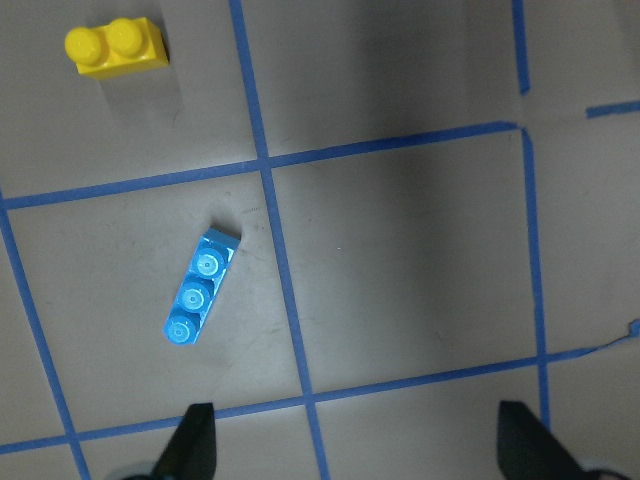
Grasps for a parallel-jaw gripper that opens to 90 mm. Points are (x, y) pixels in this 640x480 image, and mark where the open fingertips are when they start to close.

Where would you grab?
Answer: [[173, 274], [228, 296]]

